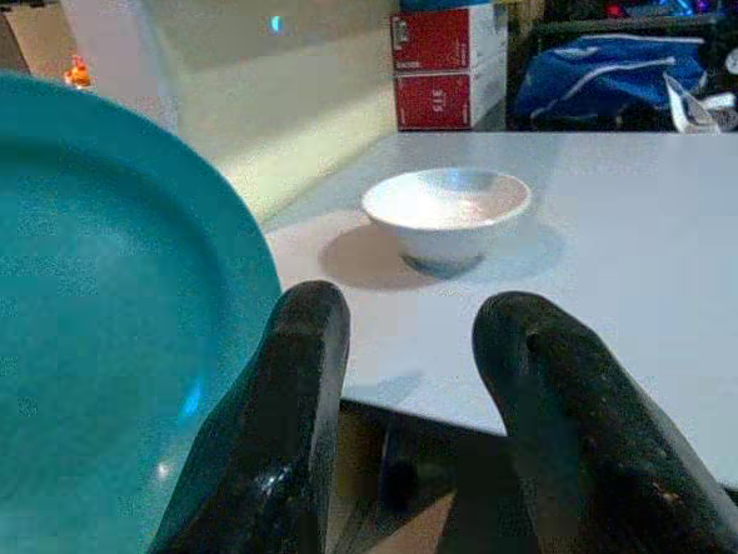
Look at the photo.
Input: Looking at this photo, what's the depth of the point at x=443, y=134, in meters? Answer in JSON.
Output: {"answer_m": 0.903}
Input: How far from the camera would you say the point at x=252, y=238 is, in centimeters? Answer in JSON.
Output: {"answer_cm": 23.0}
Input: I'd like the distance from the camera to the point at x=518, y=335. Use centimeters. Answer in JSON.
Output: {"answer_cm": 8.2}
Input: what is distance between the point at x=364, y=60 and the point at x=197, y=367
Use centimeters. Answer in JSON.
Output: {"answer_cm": 75.2}
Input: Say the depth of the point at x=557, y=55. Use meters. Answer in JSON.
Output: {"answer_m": 0.882}
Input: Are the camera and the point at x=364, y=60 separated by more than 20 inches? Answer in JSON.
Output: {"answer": true}
